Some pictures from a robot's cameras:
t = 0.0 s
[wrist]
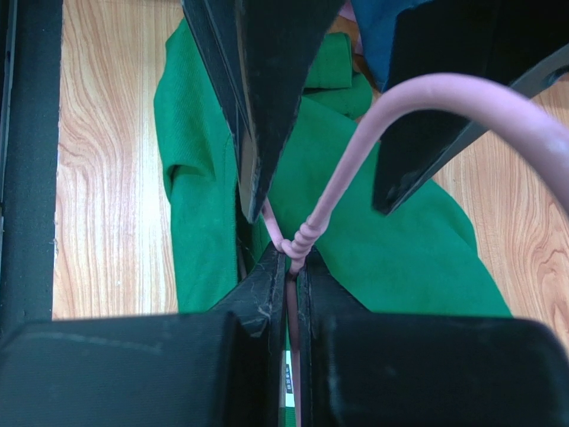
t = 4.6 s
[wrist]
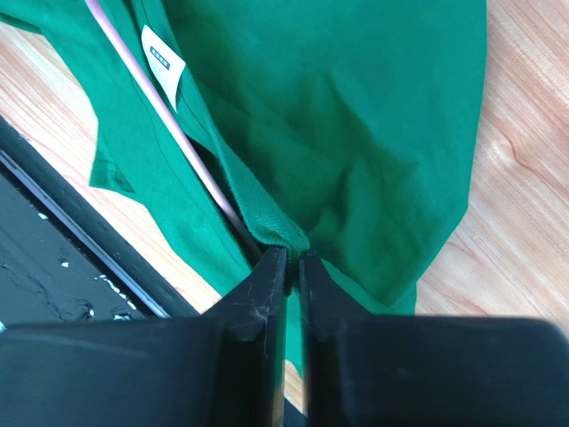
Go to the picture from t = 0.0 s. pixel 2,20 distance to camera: 27.1 centimeters
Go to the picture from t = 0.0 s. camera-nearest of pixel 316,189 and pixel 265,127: pixel 265,127
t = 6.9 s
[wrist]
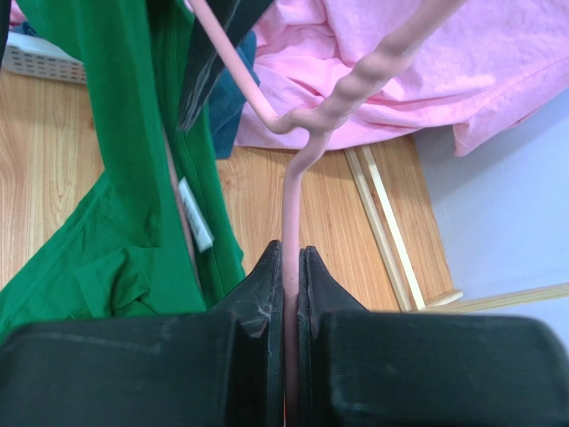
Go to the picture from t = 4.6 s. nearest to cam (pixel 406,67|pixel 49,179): pixel 406,67
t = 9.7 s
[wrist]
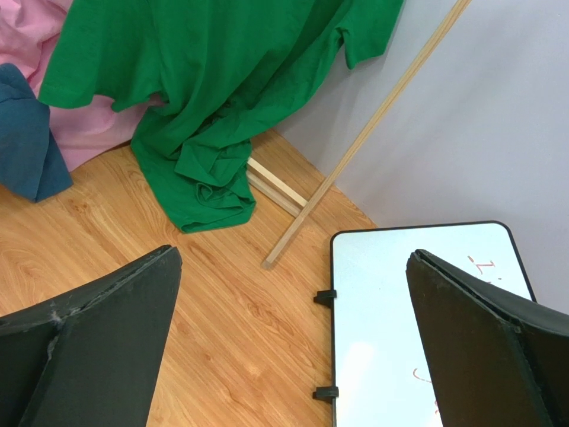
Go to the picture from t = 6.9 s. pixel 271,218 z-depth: 55.1 centimeters
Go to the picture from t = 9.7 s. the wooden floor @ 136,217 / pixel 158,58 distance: 23.0 centimeters
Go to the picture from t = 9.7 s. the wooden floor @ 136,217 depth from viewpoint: 57.8 centimeters
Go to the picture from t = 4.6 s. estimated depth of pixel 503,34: 22.0 centimeters
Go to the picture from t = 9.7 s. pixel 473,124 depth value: 59.8 centimeters
